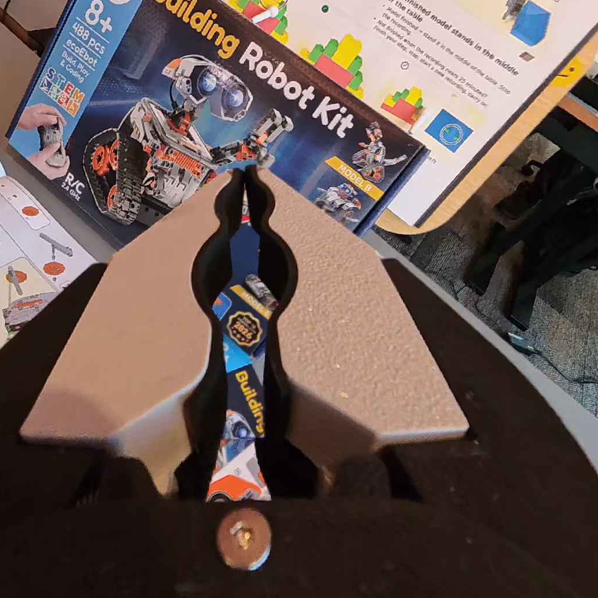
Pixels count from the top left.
How far back is point (515, 250) relative to point (13, 427), as seen by the camera? Round it.
2.12 metres.
Any idea how far point (275, 412) is from point (13, 427)? Round it.
0.04 metres.
Tell me how far into the scene point (347, 253) sits, measured from the camera. Round it.
0.10 metres.
What is the distance between the camera and point (524, 439)? Round it.
0.07 metres.
Identify whichever of point (468, 547) and point (128, 165) lies farther from the camera.
Point (128, 165).
What distance separates point (275, 412) from the camera? Round it.
0.08 metres.
What's the spatial distance between point (524, 439) and point (128, 165)? Round it.
0.38 metres.
